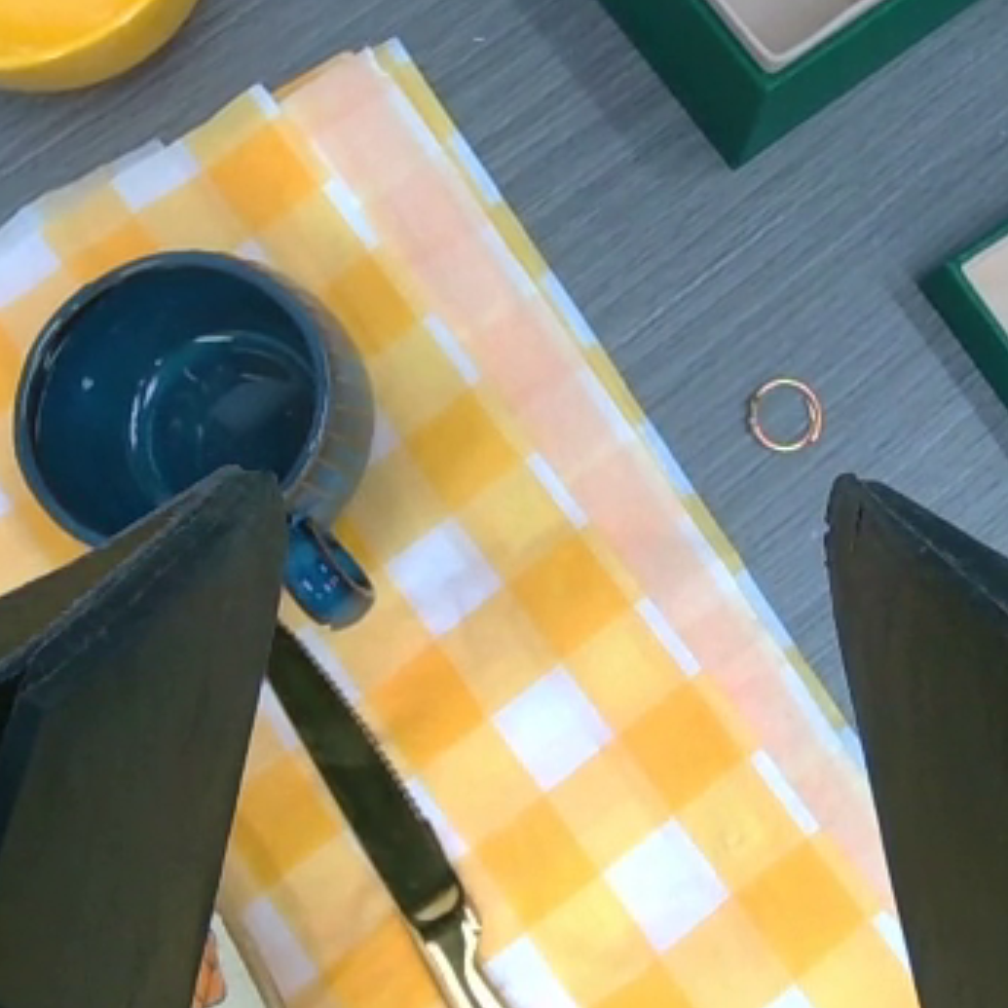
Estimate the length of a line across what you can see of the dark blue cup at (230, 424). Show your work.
True size ≈ 8.7 cm
Edges: (29, 356), (364, 469)
Apparent size = √((364 − 29)² + (469 − 356)²) = 354 px
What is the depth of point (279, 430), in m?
0.333
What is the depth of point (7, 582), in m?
0.324
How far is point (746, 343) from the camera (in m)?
0.346
